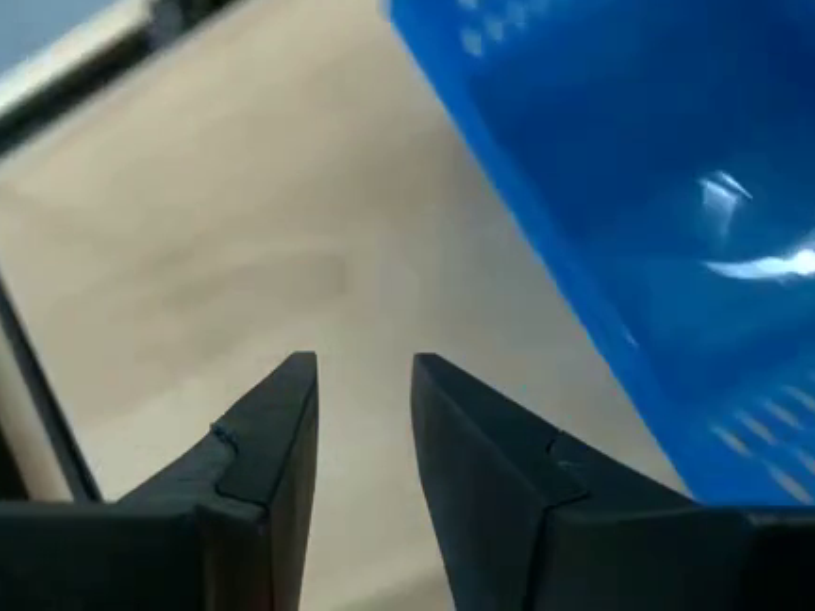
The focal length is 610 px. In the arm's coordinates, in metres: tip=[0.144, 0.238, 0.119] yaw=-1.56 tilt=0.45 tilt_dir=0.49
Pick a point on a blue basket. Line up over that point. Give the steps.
Blue basket: at (674, 72)
Spot straight below the gripper: (421, 340)
Error right in the picture ≈ 0.093 m
Error up in the picture ≈ 0.098 m
Picture right, in the arm's axes = (cos(yaw), sin(yaw)) = (cos(-1.56), sin(-1.56)) = (0.011, -1.000)
Picture up, in the arm's axes = (-sin(yaw), cos(yaw)) = (1.000, 0.011)
Move = error right × picture right + error up × picture up = 0.093 × (0.011, -1.000) + 0.098 × (1.000, 0.011) = (0.099, -0.092) m
New position = tip + move = (0.144, 0.238) + (0.099, -0.092) = (0.243, 0.146) m
Length of the move = √(0.099² + (-0.092)²) = 0.135 m
Lined up to begin with (within 0.02 m)? 0.135 ≥ 0.02, so no
